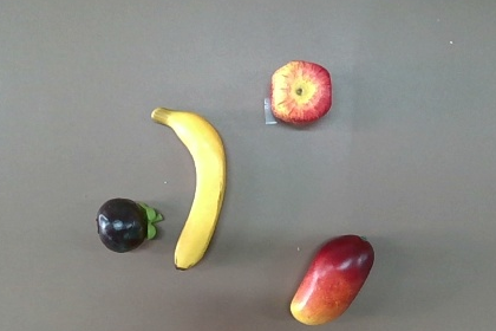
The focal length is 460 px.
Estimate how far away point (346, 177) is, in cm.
54.6
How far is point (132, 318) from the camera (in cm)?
57.9
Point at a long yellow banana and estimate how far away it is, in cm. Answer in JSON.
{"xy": [200, 181], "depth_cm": 52.2}
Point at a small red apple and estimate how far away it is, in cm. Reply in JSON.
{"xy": [300, 91], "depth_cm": 47.7}
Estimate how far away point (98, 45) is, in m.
0.533
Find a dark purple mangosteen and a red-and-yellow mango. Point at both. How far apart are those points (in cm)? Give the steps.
Dark purple mangosteen: pixel (123, 225), depth: about 51.1 cm
Red-and-yellow mango: pixel (333, 278), depth: about 50.8 cm
Difference across the image: about 24.2 cm
Depth difference = 51.1 - 50.8 = 0.3 cm
Distance = sqrt(difference across the image^2 + depth difference^2) = sqrt(24.2^2 + 0.3^2) = 24.2 cm
